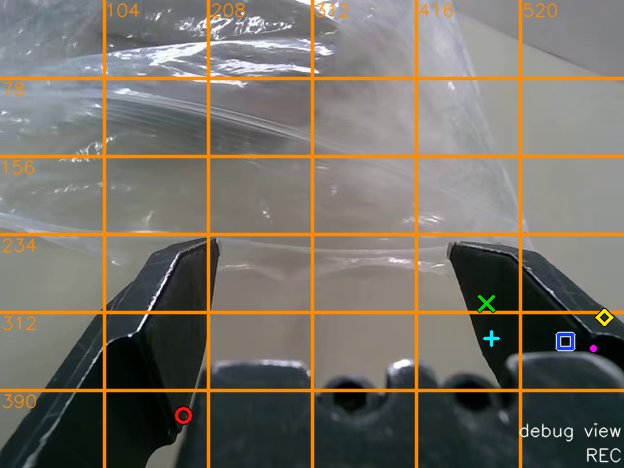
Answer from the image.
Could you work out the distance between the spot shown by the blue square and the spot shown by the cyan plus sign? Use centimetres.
About 2.2 cm.
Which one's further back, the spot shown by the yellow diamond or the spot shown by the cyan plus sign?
The spot shown by the cyan plus sign.
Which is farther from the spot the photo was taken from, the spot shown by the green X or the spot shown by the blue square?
The spot shown by the green X.
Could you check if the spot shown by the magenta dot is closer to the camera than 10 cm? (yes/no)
Yes.
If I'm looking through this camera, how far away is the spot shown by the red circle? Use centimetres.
About 6.7 cm.
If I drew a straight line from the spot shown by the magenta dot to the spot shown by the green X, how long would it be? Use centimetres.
About 2.7 cm.
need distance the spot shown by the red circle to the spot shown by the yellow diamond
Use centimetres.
About 7.2 cm.
